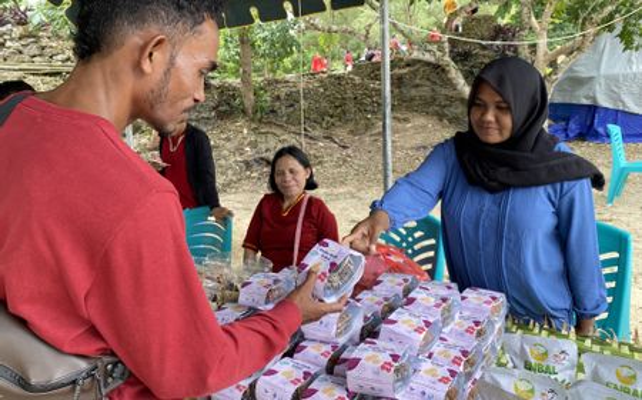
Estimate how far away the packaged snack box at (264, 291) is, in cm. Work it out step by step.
Edge pixels: (238, 295), (296, 285)
Physical size ≈ 17.1 cm
Size in the image = √((296 - 238)² + (295 - 285)²) = 59 px
Focal length ≈ 580 px
Distance = focal length × physical size / size in the image = 580 × 17.1 / 59 = 168.1 cm
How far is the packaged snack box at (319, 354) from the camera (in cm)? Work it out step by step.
Edge pixels: (294, 352), (339, 357)
Physical size ≈ 11.5 cm
Size in the image = √((339 - 294)² + (357 - 352)²) = 45 px
Distance = focal length × physical size / size in the image = 580 × 11.5 / 45 = 148.2 cm
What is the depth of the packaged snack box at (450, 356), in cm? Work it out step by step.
Edge pixels: (435, 342), (481, 363)
Physical size ≈ 12.7 cm
Size in the image = √((481 - 435)² + (363 - 342)²) = 51 px
Distance = focal length × physical size / size in the image = 580 × 12.7 / 51 = 144.4 cm
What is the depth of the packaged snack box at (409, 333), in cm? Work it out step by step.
Edge pixels: (384, 320), (436, 340)
Physical size ≈ 14.4 cm
Size in the image = √((436 - 384)² + (340 - 320)²) = 56 px
Distance = focal length × physical size / size in the image = 580 × 14.4 / 56 = 149.1 cm
